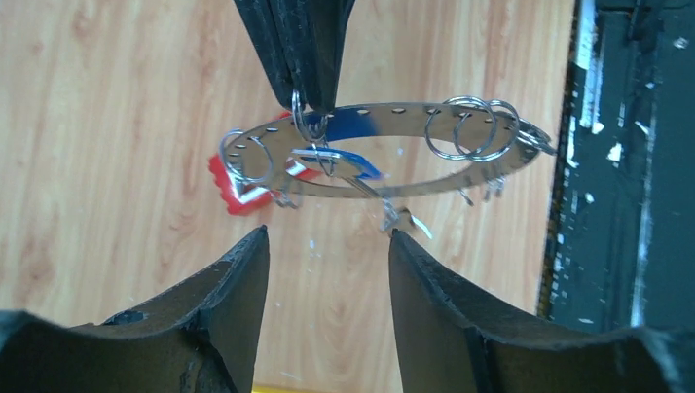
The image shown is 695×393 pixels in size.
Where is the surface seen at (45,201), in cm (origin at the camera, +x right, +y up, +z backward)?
(-37.1, -0.7, -49.9)

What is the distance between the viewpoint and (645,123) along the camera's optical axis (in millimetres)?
364

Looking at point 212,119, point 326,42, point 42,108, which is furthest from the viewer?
point 42,108

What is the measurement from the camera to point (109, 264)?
0.47 meters

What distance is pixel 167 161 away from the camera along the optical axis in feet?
1.52

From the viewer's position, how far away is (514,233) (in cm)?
38.2

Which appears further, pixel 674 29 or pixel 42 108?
pixel 42 108

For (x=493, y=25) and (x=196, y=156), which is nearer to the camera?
(x=493, y=25)

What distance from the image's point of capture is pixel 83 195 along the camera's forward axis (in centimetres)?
48.7

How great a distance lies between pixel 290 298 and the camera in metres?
0.42

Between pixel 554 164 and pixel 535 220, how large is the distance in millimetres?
52

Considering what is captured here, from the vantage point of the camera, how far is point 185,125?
0.46 m

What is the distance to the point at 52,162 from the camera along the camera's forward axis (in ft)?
1.64

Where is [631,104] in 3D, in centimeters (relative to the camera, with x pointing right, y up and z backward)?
(24.5, 8.0, -36.8)

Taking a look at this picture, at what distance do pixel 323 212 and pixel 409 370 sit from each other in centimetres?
31.5

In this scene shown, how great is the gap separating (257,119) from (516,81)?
0.26 m

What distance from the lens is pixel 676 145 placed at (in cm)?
35.7

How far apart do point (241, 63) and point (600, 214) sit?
0.38 metres

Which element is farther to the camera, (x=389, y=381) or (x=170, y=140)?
(x=170, y=140)

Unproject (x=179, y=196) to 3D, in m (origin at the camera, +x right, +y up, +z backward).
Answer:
(-0.186, 0.001, -0.459)

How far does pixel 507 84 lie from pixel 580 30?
0.08 meters

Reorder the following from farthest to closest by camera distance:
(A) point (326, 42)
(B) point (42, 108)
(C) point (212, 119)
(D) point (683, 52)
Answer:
(B) point (42, 108), (C) point (212, 119), (D) point (683, 52), (A) point (326, 42)

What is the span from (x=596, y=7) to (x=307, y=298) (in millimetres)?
382
